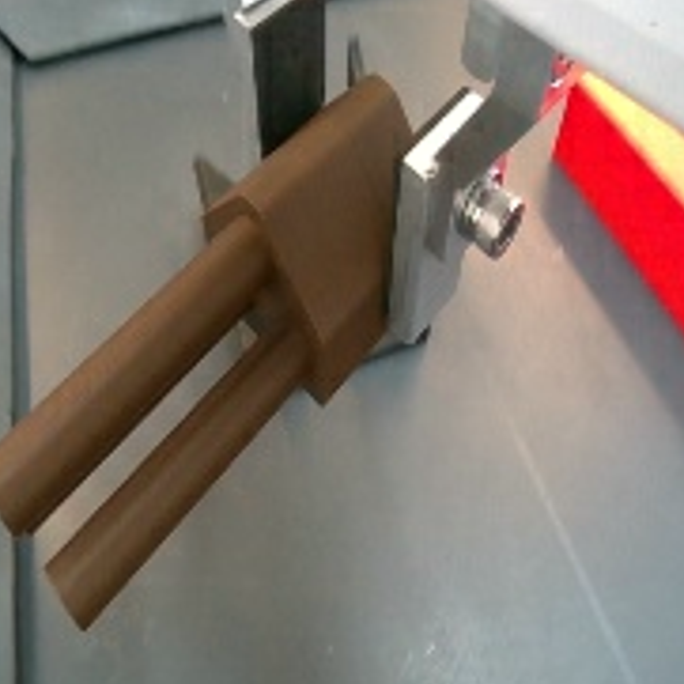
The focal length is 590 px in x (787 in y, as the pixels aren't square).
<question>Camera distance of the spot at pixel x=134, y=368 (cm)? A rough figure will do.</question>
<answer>The depth is 11 cm.</answer>
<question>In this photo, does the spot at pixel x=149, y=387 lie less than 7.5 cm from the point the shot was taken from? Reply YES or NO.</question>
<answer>NO</answer>
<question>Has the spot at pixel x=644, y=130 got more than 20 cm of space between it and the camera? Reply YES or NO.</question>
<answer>YES</answer>
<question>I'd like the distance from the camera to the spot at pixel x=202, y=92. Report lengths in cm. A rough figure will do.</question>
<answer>45 cm, roughly.</answer>
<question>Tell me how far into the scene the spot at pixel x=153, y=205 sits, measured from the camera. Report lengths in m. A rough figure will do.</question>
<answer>Its depth is about 0.39 m.</answer>
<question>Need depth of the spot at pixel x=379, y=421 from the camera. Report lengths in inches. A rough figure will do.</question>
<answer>About 12 in.</answer>
